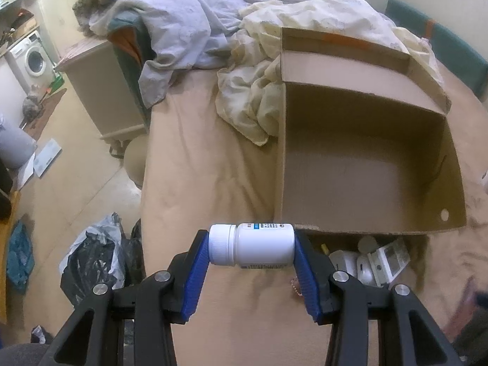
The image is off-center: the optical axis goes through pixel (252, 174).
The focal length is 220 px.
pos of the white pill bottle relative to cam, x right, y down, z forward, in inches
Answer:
(0.0, 1.3, 4.1)
